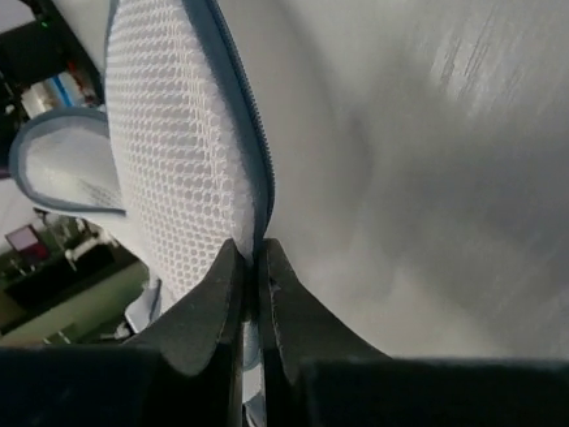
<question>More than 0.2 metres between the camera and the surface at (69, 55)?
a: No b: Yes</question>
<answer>b</answer>
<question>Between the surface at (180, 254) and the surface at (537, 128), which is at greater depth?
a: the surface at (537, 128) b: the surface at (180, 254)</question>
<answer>b</answer>
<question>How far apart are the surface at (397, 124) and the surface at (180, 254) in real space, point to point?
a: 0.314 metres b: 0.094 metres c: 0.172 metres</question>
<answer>b</answer>
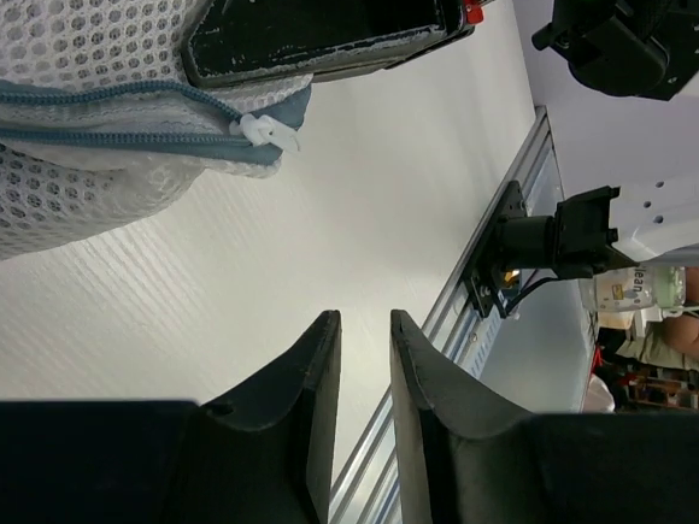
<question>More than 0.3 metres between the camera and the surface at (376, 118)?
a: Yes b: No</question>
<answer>a</answer>
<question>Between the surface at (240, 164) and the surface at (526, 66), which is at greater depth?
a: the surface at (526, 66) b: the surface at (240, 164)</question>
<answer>a</answer>
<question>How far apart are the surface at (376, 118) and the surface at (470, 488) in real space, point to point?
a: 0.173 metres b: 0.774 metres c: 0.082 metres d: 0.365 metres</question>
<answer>d</answer>
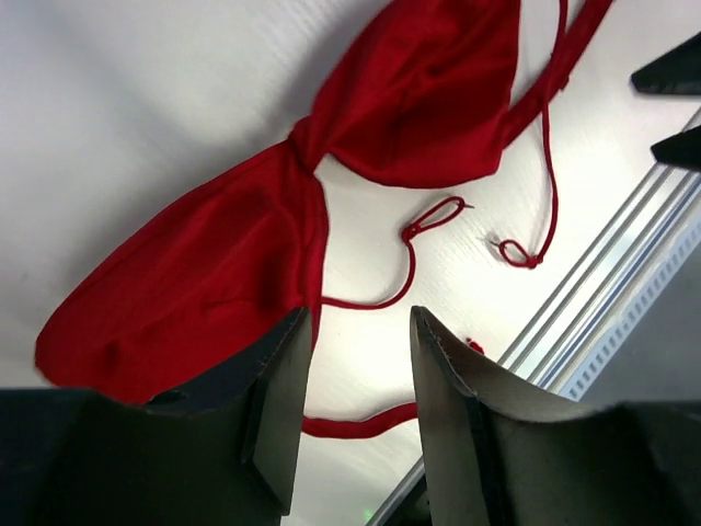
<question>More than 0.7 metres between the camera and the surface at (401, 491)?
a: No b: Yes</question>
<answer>a</answer>
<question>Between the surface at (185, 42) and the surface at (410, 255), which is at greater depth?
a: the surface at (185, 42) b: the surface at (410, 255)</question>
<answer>b</answer>
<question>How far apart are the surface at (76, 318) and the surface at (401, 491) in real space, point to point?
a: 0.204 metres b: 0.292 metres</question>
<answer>b</answer>
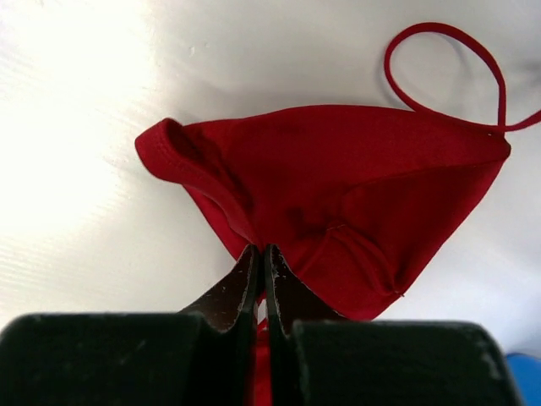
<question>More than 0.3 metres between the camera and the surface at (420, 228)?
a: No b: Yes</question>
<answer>a</answer>
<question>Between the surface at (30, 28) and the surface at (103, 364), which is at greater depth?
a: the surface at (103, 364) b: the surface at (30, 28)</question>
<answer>b</answer>
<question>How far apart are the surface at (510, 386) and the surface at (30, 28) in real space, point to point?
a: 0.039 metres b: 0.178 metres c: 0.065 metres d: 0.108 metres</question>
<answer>b</answer>
